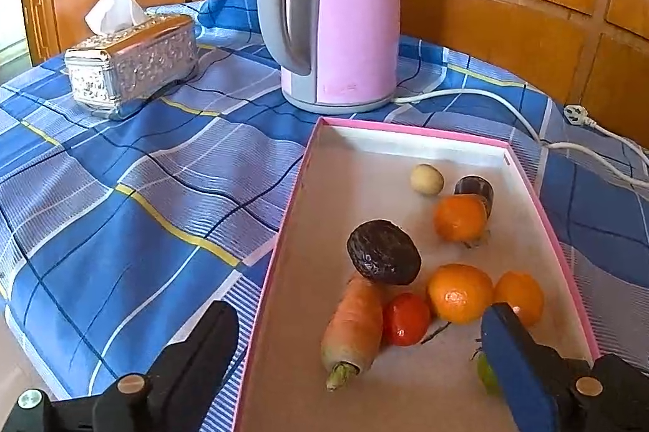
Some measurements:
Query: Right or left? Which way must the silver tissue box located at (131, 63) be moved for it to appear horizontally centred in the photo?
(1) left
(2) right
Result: 2
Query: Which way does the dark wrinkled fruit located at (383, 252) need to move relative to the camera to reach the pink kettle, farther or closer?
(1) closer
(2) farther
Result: 2
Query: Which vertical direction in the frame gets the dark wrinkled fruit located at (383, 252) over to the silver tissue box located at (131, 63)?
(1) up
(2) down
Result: 1
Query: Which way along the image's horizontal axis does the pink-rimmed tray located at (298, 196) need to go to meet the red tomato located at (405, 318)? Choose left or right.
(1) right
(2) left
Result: 1
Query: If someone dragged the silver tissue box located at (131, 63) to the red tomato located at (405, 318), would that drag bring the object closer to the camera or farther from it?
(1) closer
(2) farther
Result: 1
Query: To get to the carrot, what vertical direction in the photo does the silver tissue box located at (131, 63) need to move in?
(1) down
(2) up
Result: 1
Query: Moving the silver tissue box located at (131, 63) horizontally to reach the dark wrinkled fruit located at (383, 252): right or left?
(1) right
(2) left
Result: 1
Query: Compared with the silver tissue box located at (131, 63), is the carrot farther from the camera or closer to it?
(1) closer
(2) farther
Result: 1
